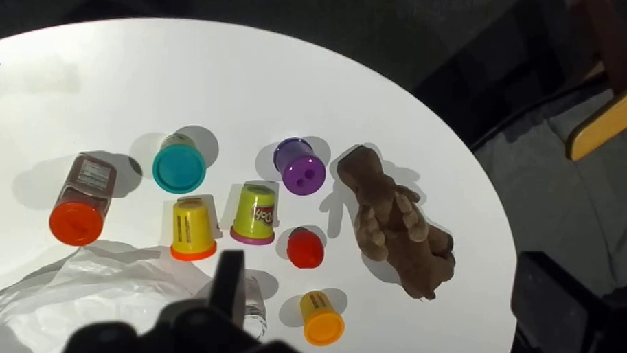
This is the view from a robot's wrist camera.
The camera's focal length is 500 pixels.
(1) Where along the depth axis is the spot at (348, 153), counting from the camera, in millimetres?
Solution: roughly 578 millimetres
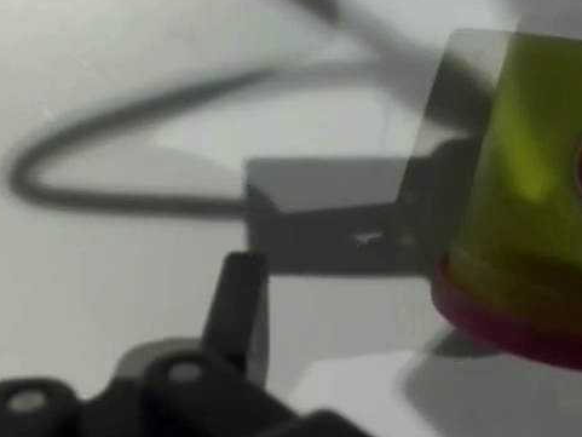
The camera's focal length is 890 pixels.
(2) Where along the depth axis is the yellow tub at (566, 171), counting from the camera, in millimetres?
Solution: roughly 154 millimetres
